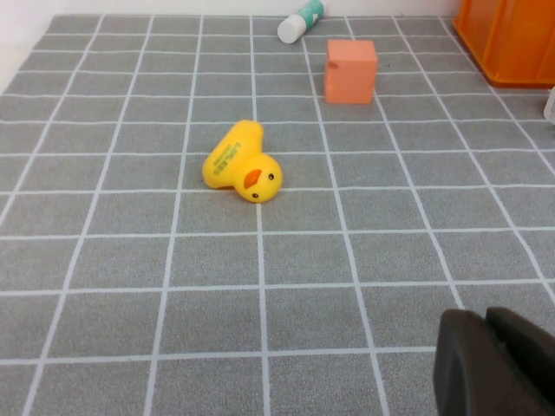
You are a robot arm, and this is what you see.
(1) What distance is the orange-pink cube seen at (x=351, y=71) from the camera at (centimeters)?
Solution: 39.3 centimeters
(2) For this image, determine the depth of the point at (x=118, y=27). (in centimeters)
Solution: 51.4 centimeters
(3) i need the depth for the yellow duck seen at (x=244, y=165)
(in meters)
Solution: 0.308 meters
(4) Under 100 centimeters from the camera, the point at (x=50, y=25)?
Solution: yes
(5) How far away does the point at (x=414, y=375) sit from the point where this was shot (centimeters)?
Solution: 23.4 centimeters
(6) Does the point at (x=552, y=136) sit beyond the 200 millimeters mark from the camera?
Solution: yes
